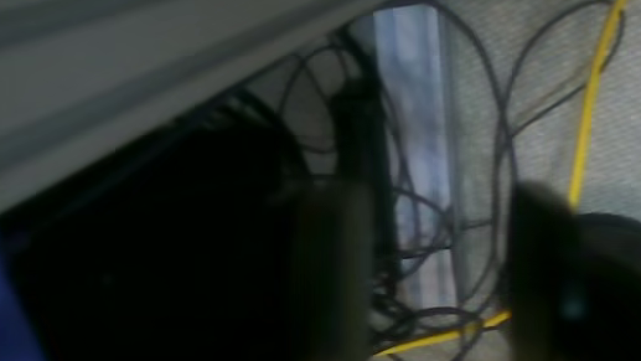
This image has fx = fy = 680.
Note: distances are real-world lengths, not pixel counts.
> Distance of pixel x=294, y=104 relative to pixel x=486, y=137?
21 centimetres
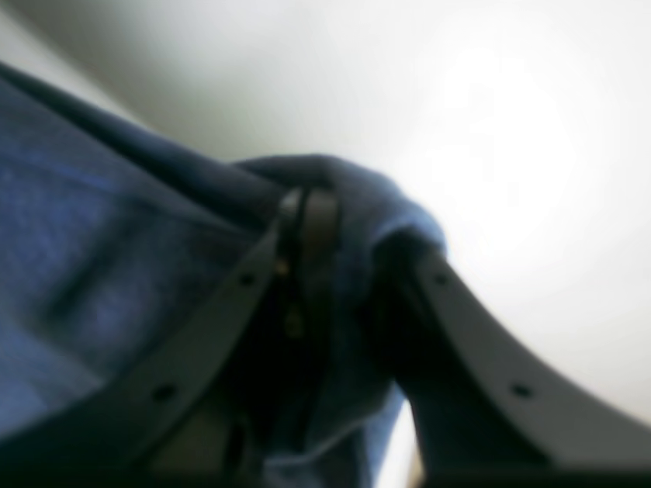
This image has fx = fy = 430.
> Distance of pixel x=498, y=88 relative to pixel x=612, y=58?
9 centimetres
